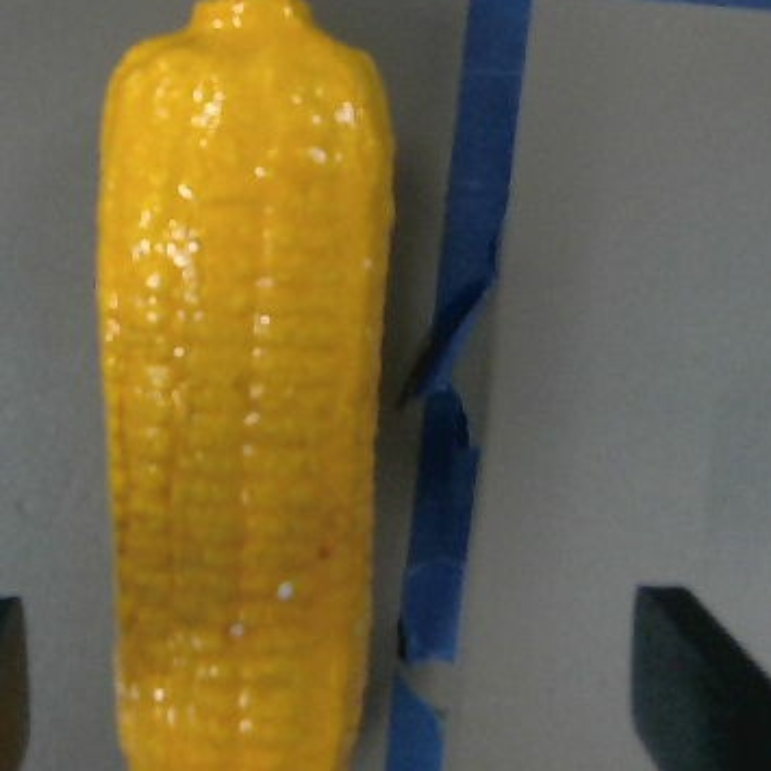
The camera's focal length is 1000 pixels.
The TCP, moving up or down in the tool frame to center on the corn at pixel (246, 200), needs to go 2.7 inches up.
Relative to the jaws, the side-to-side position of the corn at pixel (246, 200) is 0.5 inches left.
